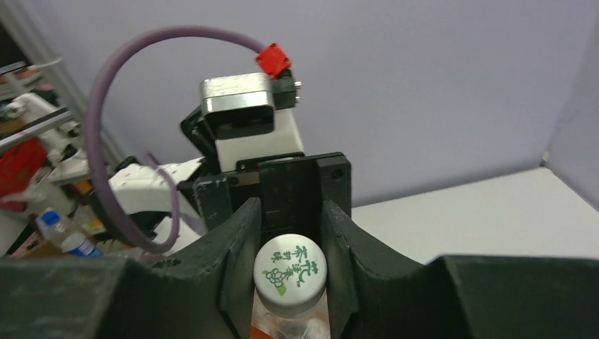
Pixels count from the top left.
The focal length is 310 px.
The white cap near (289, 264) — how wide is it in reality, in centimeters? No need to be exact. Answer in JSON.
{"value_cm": 3}

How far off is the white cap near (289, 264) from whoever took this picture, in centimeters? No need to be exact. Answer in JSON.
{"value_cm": 12}

